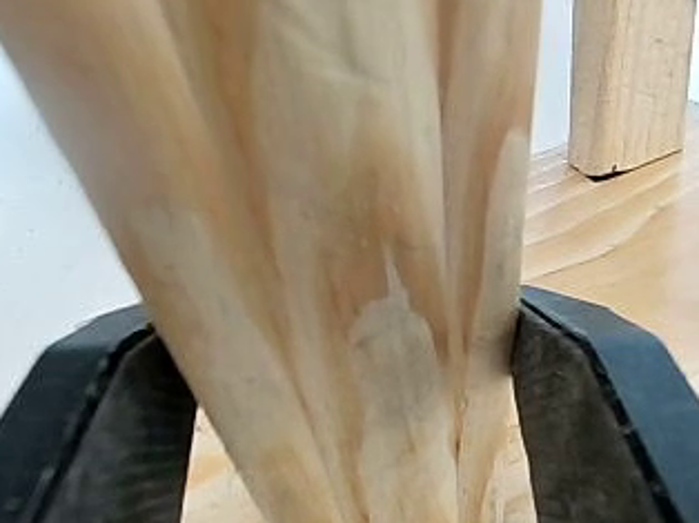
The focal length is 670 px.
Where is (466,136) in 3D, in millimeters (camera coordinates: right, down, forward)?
(12, -13, 70)

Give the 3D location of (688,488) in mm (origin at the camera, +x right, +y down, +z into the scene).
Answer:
(29, 19, 57)

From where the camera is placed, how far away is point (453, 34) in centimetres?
6.5

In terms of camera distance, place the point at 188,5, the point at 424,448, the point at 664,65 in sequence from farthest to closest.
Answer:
the point at 664,65 > the point at 424,448 > the point at 188,5

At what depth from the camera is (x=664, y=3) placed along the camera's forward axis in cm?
22.5

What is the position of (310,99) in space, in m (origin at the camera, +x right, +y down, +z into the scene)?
(-0.003, -0.014, 0.061)

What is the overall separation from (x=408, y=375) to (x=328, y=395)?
0.010 metres

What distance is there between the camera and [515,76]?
0.227 ft

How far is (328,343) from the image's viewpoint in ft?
0.251

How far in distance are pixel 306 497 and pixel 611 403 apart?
4.8cm

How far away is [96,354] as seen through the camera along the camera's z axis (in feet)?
0.233

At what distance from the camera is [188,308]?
6.9cm

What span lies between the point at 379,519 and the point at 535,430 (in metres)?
0.030

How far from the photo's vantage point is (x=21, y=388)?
0.219 feet

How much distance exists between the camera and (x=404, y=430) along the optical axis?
0.090 meters

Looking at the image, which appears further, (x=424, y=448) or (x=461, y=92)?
(x=424, y=448)

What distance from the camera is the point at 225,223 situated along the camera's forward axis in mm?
65

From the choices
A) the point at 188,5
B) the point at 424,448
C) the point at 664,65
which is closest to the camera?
the point at 188,5

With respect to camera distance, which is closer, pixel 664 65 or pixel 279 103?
pixel 279 103

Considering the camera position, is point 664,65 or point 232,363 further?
point 664,65

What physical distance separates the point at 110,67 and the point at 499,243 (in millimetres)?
46

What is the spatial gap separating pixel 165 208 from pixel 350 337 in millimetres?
26
